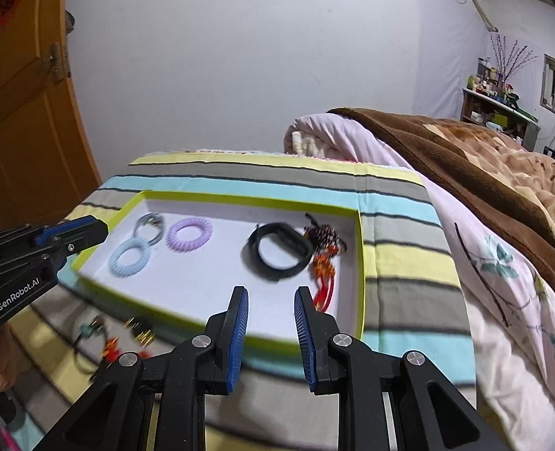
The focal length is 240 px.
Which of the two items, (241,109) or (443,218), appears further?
(241,109)

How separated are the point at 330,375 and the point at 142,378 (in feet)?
0.20

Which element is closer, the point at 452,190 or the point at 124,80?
the point at 452,190

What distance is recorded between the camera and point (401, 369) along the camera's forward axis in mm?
64

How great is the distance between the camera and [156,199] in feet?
0.98

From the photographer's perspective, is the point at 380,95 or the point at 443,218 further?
the point at 380,95

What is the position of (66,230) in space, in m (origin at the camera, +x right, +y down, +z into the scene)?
(-0.152, 0.002, 0.127)

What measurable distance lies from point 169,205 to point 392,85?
1.65m

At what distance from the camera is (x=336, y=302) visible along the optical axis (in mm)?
199

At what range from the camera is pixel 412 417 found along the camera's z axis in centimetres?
4.5

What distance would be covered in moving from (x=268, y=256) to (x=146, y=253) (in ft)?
0.44

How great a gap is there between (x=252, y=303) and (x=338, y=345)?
137mm

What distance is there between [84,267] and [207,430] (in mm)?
210

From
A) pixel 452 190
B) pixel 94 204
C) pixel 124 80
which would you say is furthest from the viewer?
pixel 124 80

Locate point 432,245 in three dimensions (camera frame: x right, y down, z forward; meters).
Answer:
(0.182, 0.022, 0.244)

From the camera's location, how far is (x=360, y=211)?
0.978ft

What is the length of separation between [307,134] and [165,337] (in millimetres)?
640

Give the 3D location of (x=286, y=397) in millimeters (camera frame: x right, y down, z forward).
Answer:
(7, 120, 140)

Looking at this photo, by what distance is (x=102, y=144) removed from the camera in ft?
3.51

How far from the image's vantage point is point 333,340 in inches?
2.99

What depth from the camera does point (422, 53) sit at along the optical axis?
3.908 feet

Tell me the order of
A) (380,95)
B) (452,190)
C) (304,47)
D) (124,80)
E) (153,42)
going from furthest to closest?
(380,95), (304,47), (124,80), (153,42), (452,190)

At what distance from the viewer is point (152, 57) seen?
88.7 centimetres
